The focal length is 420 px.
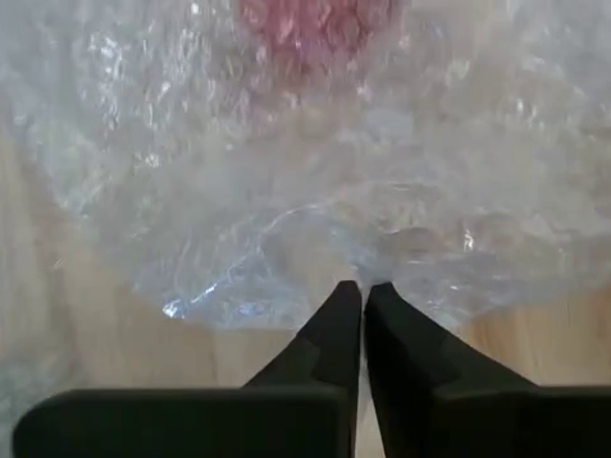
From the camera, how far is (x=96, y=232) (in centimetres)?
21.3

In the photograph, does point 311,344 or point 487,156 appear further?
point 487,156

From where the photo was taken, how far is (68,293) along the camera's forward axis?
0.210 metres

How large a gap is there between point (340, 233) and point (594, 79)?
6.85 inches

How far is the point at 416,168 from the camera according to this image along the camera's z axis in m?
0.223

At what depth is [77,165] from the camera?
215 millimetres

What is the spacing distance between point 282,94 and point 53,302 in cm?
15.6

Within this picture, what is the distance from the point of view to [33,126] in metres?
0.215

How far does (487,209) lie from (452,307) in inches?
2.25

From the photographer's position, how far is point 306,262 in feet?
0.710

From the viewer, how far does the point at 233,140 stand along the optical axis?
21.9 cm

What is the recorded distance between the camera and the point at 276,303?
21.4 cm

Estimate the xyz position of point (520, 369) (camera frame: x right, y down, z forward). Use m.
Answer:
(0.117, 0.076, 0.218)

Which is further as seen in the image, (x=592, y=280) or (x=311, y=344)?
(x=592, y=280)

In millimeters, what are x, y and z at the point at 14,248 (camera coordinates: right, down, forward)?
(-143, 10, 211)

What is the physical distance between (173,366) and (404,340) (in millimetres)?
169

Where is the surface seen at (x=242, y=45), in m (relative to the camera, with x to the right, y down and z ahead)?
(-0.033, -0.098, 0.223)

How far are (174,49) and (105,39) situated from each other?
1.40 inches

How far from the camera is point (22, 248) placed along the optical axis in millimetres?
211

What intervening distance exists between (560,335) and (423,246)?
0.092m

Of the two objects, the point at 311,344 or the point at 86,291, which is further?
the point at 86,291
